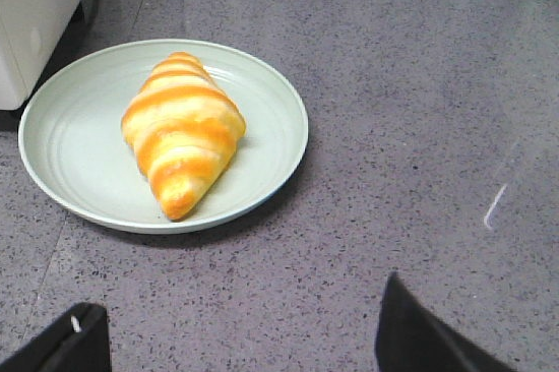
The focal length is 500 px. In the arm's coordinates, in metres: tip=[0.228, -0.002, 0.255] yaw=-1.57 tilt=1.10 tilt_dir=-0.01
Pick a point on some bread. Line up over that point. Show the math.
Bread: pixel (183, 128)
Going straight down, the gripper lands: below the image
Offset right in the image: about -0.033 m
Offset up in the image: about 0.192 m
Image right, in the arm's axes = (cos(yaw), sin(yaw)) = (cos(-1.57), sin(-1.57)) = (0.001, -1.000)
Image up, in the arm's axes = (-sin(yaw), cos(yaw)) = (1.000, 0.001)
Move = offset right * image right + offset up * image up = -0.033 * (0.001, -1.000) + 0.192 * (1.000, 0.001) = (0.192, 0.033) m
Target = tip + move = (0.228, -0.002) + (0.192, 0.033) = (0.420, 0.031) m
Distance to move = sqrt(0.192^2 + 0.033^2) = 0.195 m
Lined up before the move (within 0.02 m)? 0.195 >= 0.02, so no
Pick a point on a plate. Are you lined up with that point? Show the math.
Plate: pixel (74, 151)
Going straight down, the gripper lands: below the image
Offset right in the image: about -0.113 m
Offset up in the image: about 0.211 m
Image right, in the arm's axes = (cos(yaw), sin(yaw)) = (cos(-1.57), sin(-1.57)) = (0.001, -1.000)
Image up, in the arm's axes = (-sin(yaw), cos(yaw)) = (1.000, 0.001)
Move = offset right * image right + offset up * image up = -0.113 * (0.001, -1.000) + 0.211 * (1.000, 0.001) = (0.211, 0.113) m
Target = tip + move = (0.228, -0.002) + (0.211, 0.113) = (0.439, 0.111) m
Distance to move = sqrt(0.211^2 + 0.113^2) = 0.239 m
Lined up (within 0.02 m)? 0.239 >= 0.02, so no
